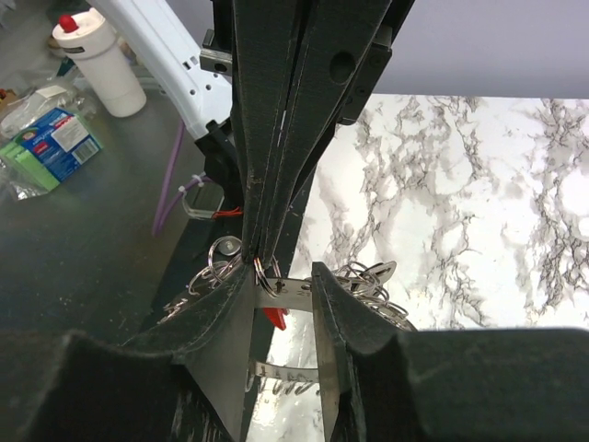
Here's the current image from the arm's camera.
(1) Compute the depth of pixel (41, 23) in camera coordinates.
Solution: 223.5 cm.
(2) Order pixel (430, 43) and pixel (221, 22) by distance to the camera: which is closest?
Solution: Pixel (221, 22).
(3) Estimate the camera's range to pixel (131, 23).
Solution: 34.8 cm.
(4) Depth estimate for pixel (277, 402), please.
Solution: 36.9 cm.
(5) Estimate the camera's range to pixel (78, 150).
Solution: 60.4 cm.
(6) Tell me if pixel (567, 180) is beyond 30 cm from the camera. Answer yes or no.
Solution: Yes.
